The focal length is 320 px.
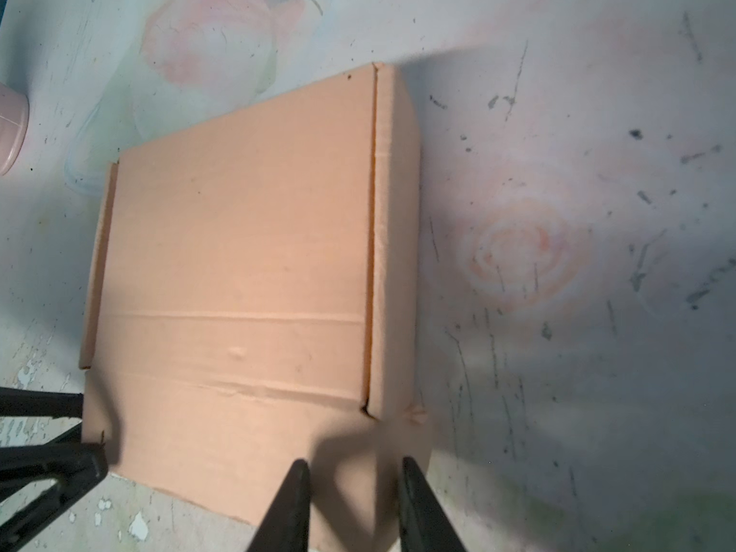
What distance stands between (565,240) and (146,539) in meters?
0.249

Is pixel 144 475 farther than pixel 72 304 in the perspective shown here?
No

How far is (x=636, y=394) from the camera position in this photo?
10.1 centimetres

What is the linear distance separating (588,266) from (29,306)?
40.5 cm

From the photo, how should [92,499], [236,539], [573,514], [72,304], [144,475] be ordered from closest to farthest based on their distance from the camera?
1. [573,514]
2. [144,475]
3. [236,539]
4. [92,499]
5. [72,304]

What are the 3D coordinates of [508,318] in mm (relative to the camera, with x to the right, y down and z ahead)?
(49, 15, 118)

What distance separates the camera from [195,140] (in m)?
0.139

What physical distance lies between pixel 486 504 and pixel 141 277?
6.35 inches

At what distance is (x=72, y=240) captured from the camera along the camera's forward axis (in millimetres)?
255

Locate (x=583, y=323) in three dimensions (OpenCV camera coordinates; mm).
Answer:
(70, 14, 109)

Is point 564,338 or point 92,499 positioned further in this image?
point 92,499

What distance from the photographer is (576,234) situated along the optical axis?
0.377 feet

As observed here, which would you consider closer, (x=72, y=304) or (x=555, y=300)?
(x=555, y=300)

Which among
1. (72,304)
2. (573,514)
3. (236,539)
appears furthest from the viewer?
(72,304)

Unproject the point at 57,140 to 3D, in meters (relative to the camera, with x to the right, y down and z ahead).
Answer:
(-0.294, -0.120, 0.294)

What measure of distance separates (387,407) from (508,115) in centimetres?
11.1

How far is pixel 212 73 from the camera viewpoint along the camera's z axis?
8.34 inches

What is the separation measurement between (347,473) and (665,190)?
0.125m

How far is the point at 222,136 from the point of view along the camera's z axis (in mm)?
133

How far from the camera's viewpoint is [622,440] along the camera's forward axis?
0.329 feet

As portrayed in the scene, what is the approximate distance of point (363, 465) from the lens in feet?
0.286

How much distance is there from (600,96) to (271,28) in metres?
0.176

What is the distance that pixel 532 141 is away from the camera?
0.126 meters
